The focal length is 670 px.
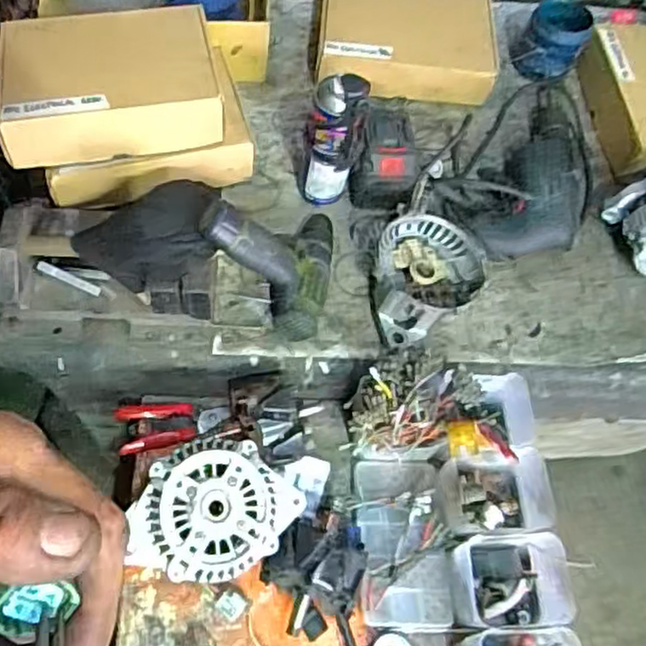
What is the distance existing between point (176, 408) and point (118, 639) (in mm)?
262

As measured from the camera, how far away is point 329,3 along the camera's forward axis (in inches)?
42.75

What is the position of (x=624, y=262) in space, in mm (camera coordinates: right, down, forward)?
(416, -90, 973)

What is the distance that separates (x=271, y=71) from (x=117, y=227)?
0.46m

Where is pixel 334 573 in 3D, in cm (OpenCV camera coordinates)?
(0.8, 25.1, 72.0)

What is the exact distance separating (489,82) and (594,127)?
184 mm

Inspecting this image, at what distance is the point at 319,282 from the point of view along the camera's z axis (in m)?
0.83

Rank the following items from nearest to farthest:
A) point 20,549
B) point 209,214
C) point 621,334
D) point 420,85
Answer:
1. point 20,549
2. point 209,214
3. point 621,334
4. point 420,85

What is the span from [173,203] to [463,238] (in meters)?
0.38

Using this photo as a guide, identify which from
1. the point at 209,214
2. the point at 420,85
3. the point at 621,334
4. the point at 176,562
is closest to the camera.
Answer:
the point at 176,562

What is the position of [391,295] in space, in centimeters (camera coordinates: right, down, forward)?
(7.9, -3.7, 82.6)

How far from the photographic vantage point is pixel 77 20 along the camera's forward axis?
2.837 ft

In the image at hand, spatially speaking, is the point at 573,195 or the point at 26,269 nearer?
the point at 26,269

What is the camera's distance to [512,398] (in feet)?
2.81

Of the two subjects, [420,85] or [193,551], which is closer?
[193,551]

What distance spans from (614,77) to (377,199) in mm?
448

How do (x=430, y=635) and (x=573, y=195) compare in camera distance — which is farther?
(x=573, y=195)

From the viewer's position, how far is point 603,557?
1.41 meters

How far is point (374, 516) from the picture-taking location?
0.82 metres

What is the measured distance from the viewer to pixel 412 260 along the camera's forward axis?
0.87 m

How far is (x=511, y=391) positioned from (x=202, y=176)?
482 mm

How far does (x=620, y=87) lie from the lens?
1051mm

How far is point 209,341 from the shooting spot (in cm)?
82.7
